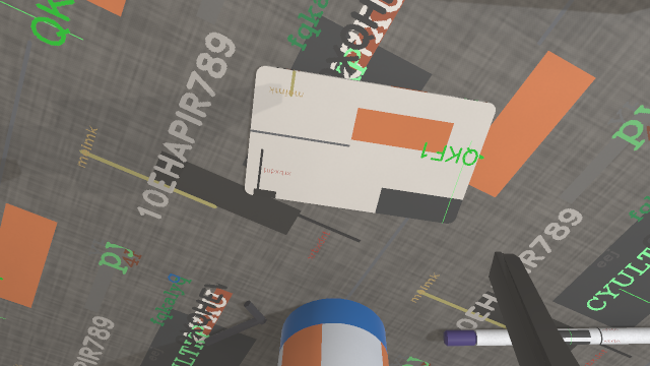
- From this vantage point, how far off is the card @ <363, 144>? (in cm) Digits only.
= 19.8
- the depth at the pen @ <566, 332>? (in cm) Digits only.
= 24.5
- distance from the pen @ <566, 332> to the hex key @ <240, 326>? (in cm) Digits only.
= 15.1
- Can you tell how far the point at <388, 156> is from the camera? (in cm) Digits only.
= 20.1
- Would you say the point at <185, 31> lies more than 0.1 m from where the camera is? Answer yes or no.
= yes
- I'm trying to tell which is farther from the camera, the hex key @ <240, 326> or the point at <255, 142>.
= hex key @ <240, 326>
